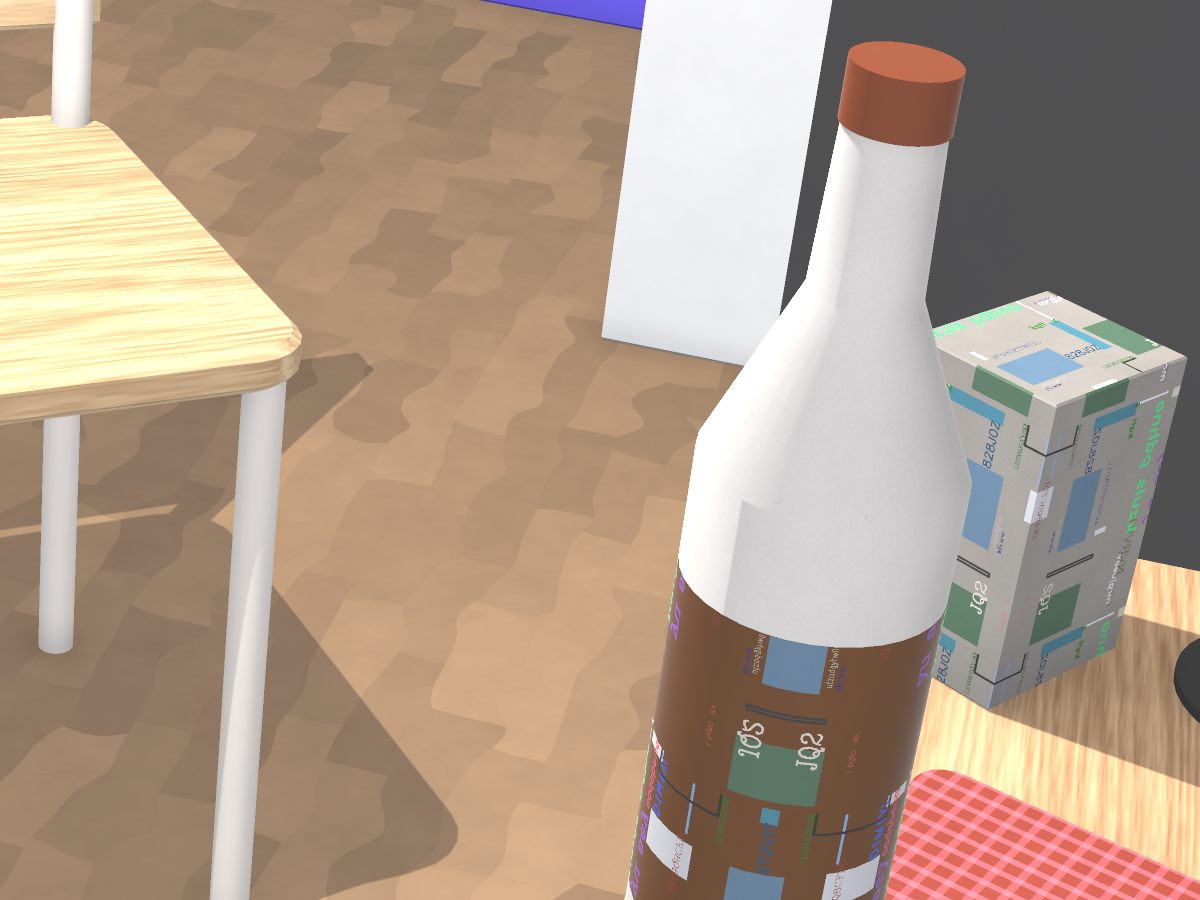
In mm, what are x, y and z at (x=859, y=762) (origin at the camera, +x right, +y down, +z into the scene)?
(71, 86, 716)

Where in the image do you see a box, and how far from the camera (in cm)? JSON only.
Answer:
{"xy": [1048, 487], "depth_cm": 92.1}

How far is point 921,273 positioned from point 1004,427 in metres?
0.255

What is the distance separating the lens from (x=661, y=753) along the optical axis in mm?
740

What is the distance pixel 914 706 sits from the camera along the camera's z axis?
28.43 inches

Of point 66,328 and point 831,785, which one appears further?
point 66,328

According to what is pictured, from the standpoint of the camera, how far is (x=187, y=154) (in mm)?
3121

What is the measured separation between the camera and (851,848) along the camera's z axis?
732 millimetres

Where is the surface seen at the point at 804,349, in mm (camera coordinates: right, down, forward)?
(53, -26, 680)

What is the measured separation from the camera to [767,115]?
2649 millimetres

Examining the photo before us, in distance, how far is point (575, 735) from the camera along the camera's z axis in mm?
2122

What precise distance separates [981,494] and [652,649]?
1.331 meters

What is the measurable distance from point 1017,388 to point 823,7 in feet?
5.674

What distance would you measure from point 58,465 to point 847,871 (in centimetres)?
141.4

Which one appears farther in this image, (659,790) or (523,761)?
(523,761)

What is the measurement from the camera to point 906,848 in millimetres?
876

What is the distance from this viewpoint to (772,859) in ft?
2.385
